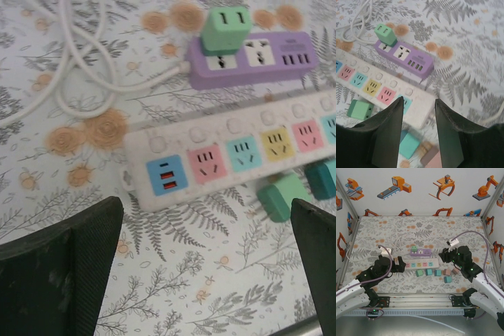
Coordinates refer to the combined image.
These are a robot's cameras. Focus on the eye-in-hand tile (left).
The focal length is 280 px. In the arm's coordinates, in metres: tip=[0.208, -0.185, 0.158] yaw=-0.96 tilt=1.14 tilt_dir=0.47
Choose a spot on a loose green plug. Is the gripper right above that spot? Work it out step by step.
Loose green plug: at (283, 197)
Where the gripper would land: (166, 219)
Gap right in the image ≈ 0.121 m
Gap up in the image ≈ 0.024 m
Image right, in the arm's axes = (cos(yaw), sin(yaw)) = (cos(-0.96), sin(-0.96)) = (0.574, -0.819)
Image up, in the arm's axes = (-sin(yaw), cos(yaw)) = (0.819, 0.574)
Move = gap right * image right + gap up * image up = 0.121 * (0.574, -0.819) + 0.024 * (0.819, 0.574) = (0.089, -0.085) m
Target = tip + move = (0.208, -0.185) + (0.089, -0.085) = (0.297, -0.270) m
Distance to move = sqrt(0.089^2 + (-0.085)^2) = 0.123 m
Lined up (within 0.02 m)? 0.123 >= 0.02, so no
